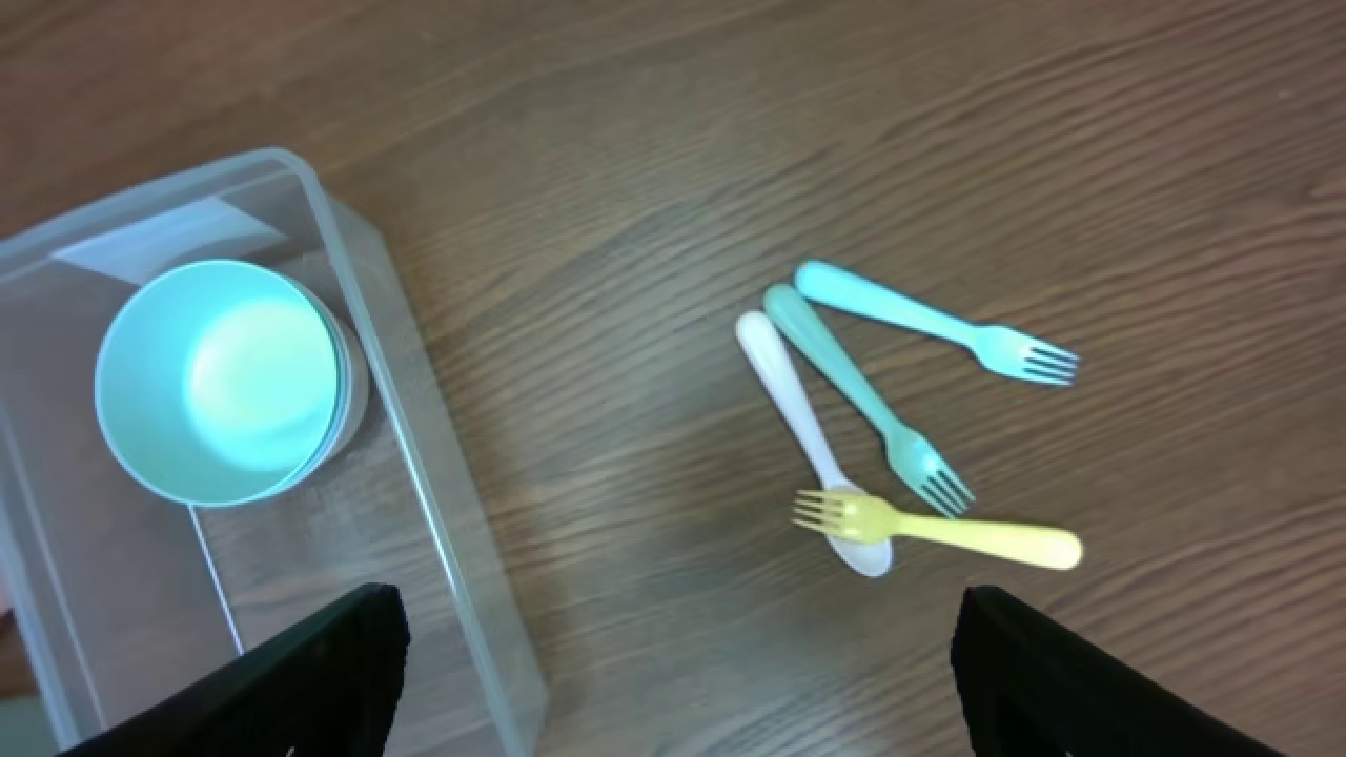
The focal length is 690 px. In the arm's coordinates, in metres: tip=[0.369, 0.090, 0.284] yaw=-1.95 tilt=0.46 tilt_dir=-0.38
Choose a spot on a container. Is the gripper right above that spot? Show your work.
Container: pixel (160, 585)
Going straight down, the gripper lands at: (669, 454)
Offset right in the image ≈ -0.272 m
Offset up in the image ≈ -0.069 m
Image right, in the arm's axes = (cos(yaw), sin(yaw)) = (cos(-1.95), sin(-1.95)) = (-0.370, -0.929)
Image up, in the arm's axes = (-sin(yaw), cos(yaw)) = (0.929, -0.370)
Move = offset right × image right + offset up × image up = -0.272 × (-0.370, -0.929) + (-0.069) × (0.929, -0.370) = (0.037, 0.278) m
Target = tip + move = (0.369, 0.090) + (0.037, 0.278) = (0.406, 0.368) m
Distance to move = √(0.037² + 0.278²) = 0.280 m
Lined up (within 0.02 m)? 0.280 ≥ 0.02, so no
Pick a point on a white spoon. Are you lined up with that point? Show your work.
White spoon: pixel (867, 558)
Going straight down, the gripper lands at: (669, 454)
Offset right in the image ≈ 0.108 m
Offset up in the image ≈ -0.054 m
Image right, in the arm's axes = (cos(yaw), sin(yaw)) = (cos(-1.95), sin(-1.95)) = (-0.370, -0.929)
Image up, in the arm's axes = (-sin(yaw), cos(yaw)) = (0.929, -0.370)
Move = offset right × image right + offset up × image up = 0.108 × (-0.370, -0.929) + (-0.054) × (0.929, -0.370) = (-0.090, -0.080) m
Target = tip + move = (0.369, 0.090) + (-0.090, -0.080) = (0.279, 0.010) m
Distance to move = √((-0.090)² + (-0.080)²) = 0.120 m
Lined up (within 0.02 m)? 0.120 ≥ 0.02, so no
